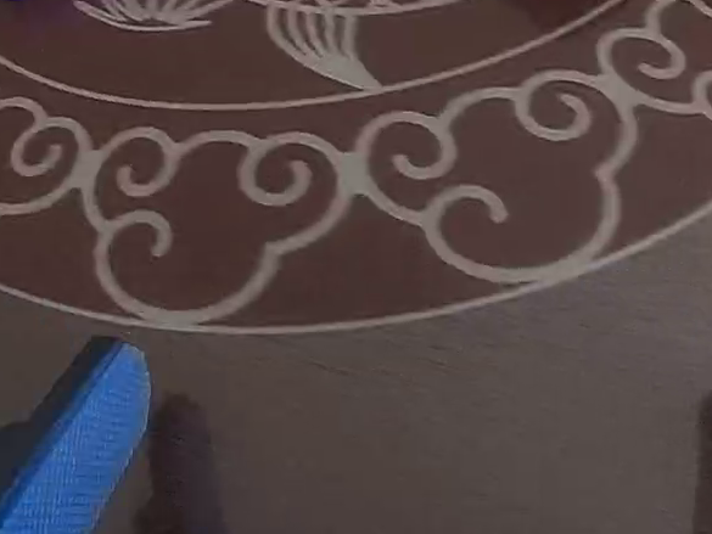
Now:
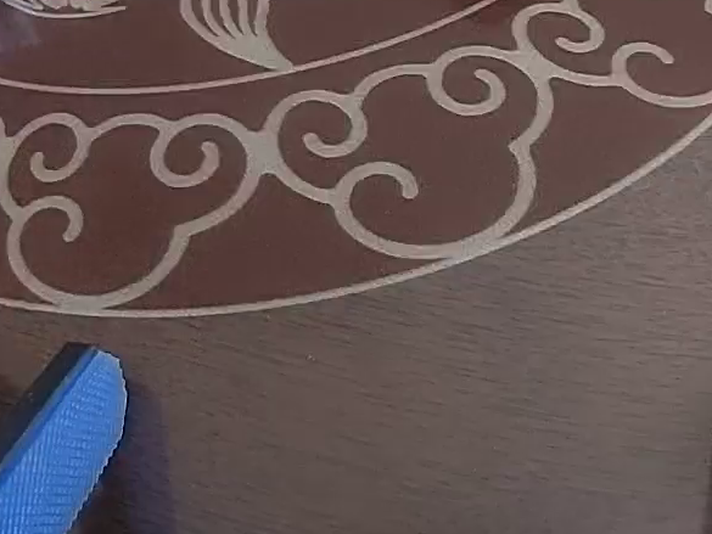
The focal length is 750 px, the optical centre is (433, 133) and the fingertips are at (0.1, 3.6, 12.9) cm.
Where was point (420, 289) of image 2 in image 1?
[509, 311]
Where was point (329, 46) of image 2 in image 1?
[417, 67]
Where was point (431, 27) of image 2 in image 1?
[517, 50]
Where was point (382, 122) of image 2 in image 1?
[471, 144]
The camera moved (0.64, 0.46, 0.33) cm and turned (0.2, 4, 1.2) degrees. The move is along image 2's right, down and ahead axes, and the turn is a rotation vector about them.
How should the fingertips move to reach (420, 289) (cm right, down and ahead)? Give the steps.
In image 1: (509, 311)
Lens distortion: small
Without the rotation = (509, 311) rotated by (-0.2, -4, -1.2) degrees = (460, 312)
Disparity in x = 460 - 420 = 40 px
Pixels from centre = 460 - 433 = 27 px
Depth = (focal length · move right - pixels from centre · move ahead) / disparity = (750 · 0.64 - 27 · 0.33) / 40 = (480 - 8.91) / 40 = 471.09 / 40 = 11.8 cm
Right of the camera = (x - centre x) · depth / focal length = (420 - 433) · 11.8 / 750 = -0.2 cm
Down from the camera = (y - centre y) · depth / focal length = (289 - 133) · 11.8 / 750 = 2.5 cm
From the fingertips = (right, down, depth) - fingertips = (-0.2, 2.5, 11.8) - (0.1, 3.6, 12.9) = (-0.3, -1.1, -1.1) cm
Is that point where the fingertips would close? maybe
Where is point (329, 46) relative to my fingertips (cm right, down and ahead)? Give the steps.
In image 1: (417, 67)
Lens distortion: small
Without the rotation = (417, 67) rotated by (-0.2, -4, -1.2) degrees = (363, 70)
Disparity in x = 363 - 329 = 34 px
Pixels from centre = 363 - 433 = -70 px
Depth = (focal length · move right - pixels from centre · move ahead) / disparity = (750 · 0.64 - (-70) · 0.33) / 34 = (480 - (-23.1)) / 34 = 503.1 / 34 = 14.8 cm
Right of the camera = (x - centre x) · depth / focal length = (329 - 433) · 14.8 / 750 = -2.1 cm
Down from the camera = (y - centre y) · depth / focal length = (46 - 133) · 14.8 / 750 = -1.7 cm
From the fingertips = (right, down, depth) - fingertips = (-2.1, -1.7, 14.8) - (0.1, 3.6, 12.9) = (-2.2, -5.3, 1.9) cm
Is that point where the fingertips would close? no
